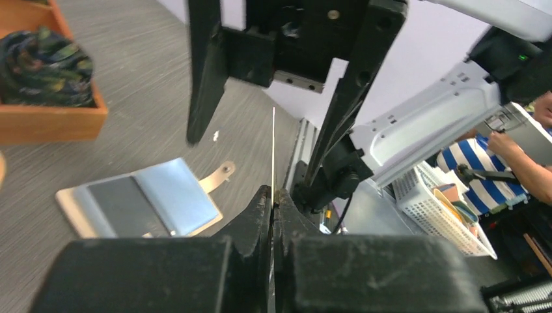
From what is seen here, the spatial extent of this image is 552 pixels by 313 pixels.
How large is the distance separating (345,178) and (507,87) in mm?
236

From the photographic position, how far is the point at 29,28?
352 mm

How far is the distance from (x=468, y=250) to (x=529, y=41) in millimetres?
675

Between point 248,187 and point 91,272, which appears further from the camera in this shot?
point 248,187

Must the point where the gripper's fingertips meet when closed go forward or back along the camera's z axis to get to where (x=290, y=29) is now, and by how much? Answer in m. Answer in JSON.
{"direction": "forward", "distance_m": 0.053}

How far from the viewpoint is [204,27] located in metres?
0.182

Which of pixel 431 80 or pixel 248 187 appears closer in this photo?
pixel 248 187

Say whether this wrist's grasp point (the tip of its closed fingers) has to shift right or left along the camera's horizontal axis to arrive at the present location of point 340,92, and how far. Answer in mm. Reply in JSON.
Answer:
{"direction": "right", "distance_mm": 44}

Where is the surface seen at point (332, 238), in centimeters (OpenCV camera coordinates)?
(0.7, 1.0, 3.4)

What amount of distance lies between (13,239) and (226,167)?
0.775 feet

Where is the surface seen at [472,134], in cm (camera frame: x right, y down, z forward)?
(98.8, -12.2, 139.7)

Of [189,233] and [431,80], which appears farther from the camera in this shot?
[431,80]

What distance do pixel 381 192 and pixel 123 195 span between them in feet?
2.273

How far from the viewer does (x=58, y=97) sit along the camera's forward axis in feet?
0.897

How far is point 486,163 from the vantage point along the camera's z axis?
1292 millimetres

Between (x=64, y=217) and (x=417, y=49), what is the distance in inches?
27.84

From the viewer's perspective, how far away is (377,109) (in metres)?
0.732

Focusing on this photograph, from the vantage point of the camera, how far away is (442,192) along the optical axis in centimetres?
88.8

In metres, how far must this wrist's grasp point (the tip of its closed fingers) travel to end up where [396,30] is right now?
0.115

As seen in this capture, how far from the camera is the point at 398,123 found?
40.8 cm

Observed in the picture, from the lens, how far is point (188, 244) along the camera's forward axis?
34 millimetres

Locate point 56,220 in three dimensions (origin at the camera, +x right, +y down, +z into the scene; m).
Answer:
(-0.202, 0.057, 0.256)

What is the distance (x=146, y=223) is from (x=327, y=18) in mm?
258

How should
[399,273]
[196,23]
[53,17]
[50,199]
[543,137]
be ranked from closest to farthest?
1. [399,273]
2. [196,23]
3. [50,199]
4. [53,17]
5. [543,137]

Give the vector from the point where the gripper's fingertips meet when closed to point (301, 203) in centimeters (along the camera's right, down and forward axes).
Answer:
(4.9, 6.2, 35.7)

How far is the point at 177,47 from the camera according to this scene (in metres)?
0.580

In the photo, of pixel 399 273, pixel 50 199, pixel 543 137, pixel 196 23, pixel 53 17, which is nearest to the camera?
pixel 399 273
